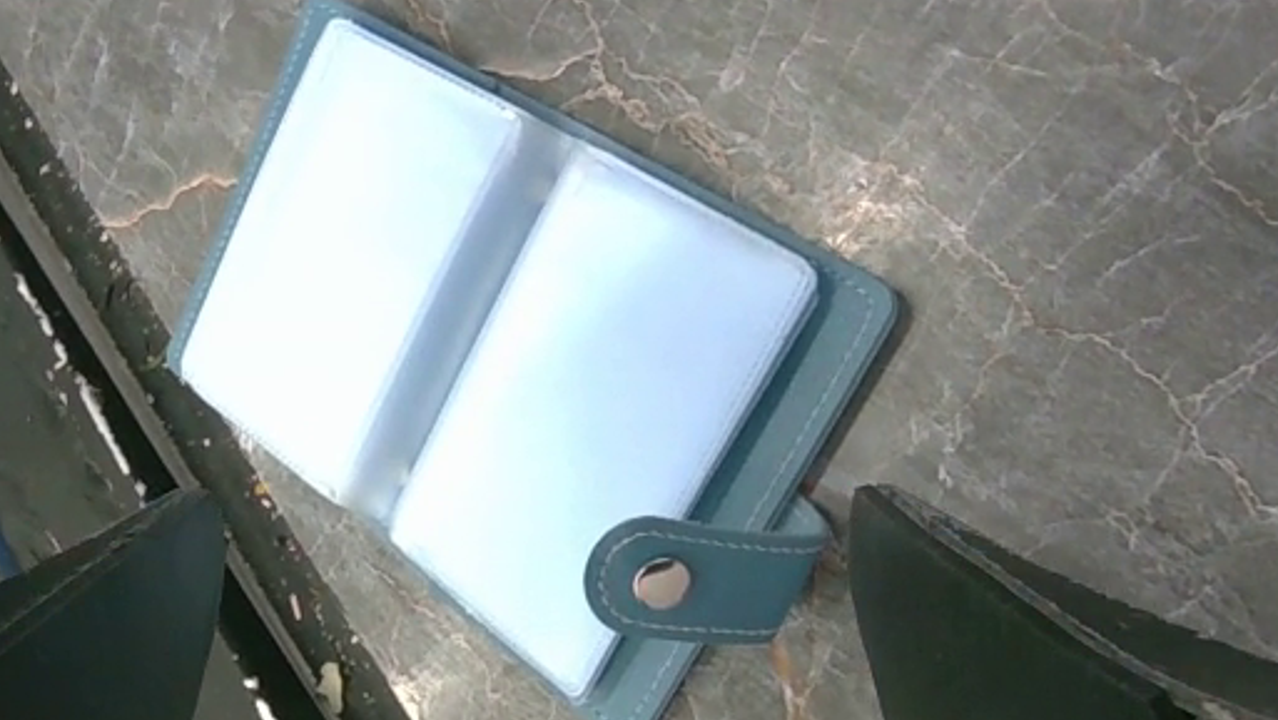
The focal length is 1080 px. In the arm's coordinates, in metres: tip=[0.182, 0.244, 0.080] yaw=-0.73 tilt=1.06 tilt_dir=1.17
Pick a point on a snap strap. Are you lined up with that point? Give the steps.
Snap strap: at (726, 581)
Going straight down, the gripper lands at: (691, 501)
Error right in the image ≈ 0.012 m
Error up in the image ≈ -0.013 m
Image right, in the arm's axes = (cos(yaw), sin(yaw)) = (cos(-0.73), sin(-0.73)) = (0.745, -0.667)
Image up, in the arm's axes = (-sin(yaw), cos(yaw)) = (0.667, 0.745)
Move = error right × image right + error up × image up = 0.012 × (0.745, -0.667) + (-0.013) × (0.667, 0.745) = (0.000, -0.018) m
New position = tip + move = (0.182, 0.244) + (0.000, -0.018) = (0.182, 0.226) m
Distance to move = √(0.000² + (-0.018)²) = 0.018 m
Lined up (within 0.02 m)? 0.018 < 0.02, so yes
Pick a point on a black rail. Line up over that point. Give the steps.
Black rail: at (115, 432)
Going straight down, the gripper lands at: (691, 501)
Error right in the image ≈ -0.180 m
Error up in the image ≈ 0.017 m
Image right, in the arm's axes = (cos(yaw), sin(yaw)) = (cos(-0.73), sin(-0.73)) = (0.745, -0.667)
Image up, in the arm's axes = (-sin(yaw), cos(yaw)) = (0.667, 0.745)
Move = error right × image right + error up × image up = -0.180 × (0.745, -0.667) + 0.017 × (0.667, 0.745) = (-0.123, 0.133) m
New position = tip + move = (0.182, 0.244) + (-0.123, 0.133) = (0.059, 0.377) m
Distance to move = √((-0.123)² + 0.133²) = 0.181 m
Lined up before moving (within 0.02 m)? 0.181 ≥ 0.02, so no
